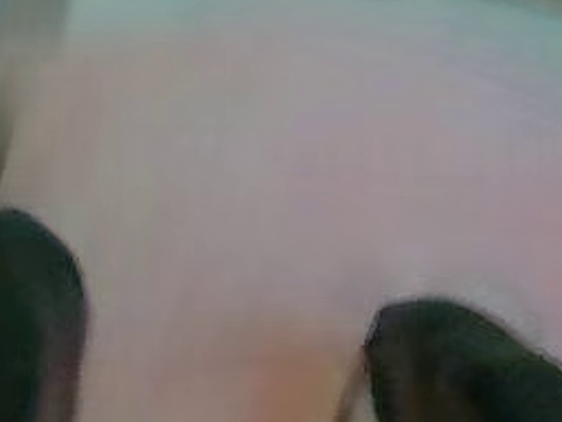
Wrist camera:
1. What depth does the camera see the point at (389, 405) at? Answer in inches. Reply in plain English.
The point at (389, 405) appears at a camera distance of 4 inches.
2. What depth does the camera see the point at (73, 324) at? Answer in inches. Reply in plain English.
The point at (73, 324) appears at a camera distance of 4 inches.
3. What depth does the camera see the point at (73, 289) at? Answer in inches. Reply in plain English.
The point at (73, 289) appears at a camera distance of 4 inches.
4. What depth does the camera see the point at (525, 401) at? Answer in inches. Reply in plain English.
The point at (525, 401) appears at a camera distance of 3 inches.
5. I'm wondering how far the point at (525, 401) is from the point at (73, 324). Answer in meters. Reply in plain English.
As the crow flies, the point at (73, 324) to the point at (525, 401) is 0.05 meters.
